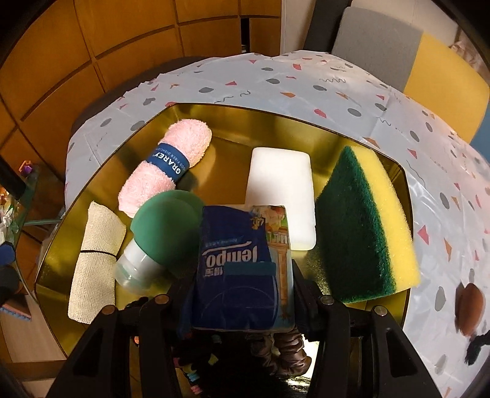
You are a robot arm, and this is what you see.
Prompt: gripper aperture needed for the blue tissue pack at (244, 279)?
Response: roughly 4.9 cm

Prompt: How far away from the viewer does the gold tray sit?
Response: roughly 18.8 cm

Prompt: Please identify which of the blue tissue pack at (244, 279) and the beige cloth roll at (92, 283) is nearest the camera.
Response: the blue tissue pack

